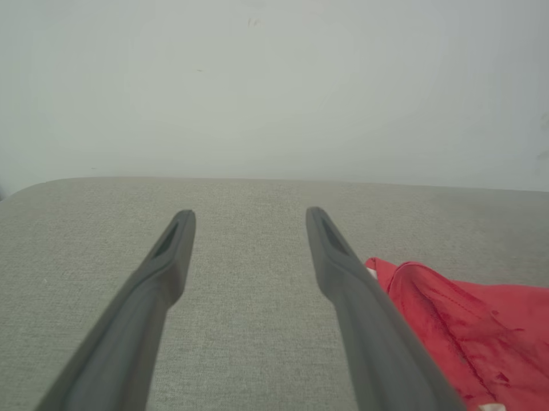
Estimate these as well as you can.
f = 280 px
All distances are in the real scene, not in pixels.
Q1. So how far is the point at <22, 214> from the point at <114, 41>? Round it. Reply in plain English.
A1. About 38 centimetres, straight-line.

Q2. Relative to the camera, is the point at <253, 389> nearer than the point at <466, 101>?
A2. yes

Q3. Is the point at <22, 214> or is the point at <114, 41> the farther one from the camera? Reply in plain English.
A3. The point at <114, 41> is further away.

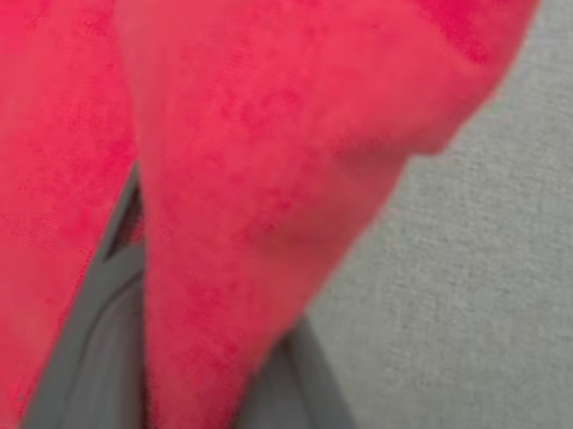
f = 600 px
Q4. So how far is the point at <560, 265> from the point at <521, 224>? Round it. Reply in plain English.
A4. About 2 centimetres, straight-line.

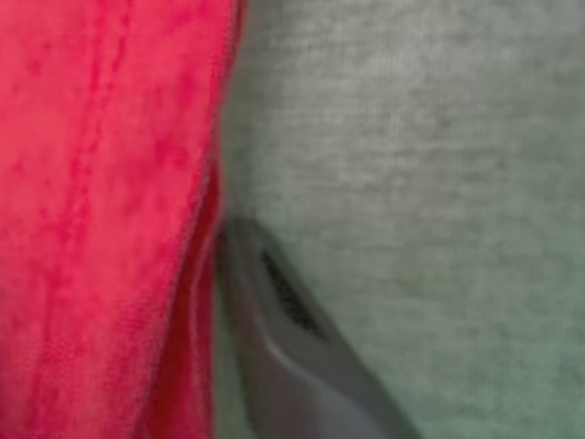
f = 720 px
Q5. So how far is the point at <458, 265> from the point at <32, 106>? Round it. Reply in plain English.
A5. About 6 centimetres, straight-line.

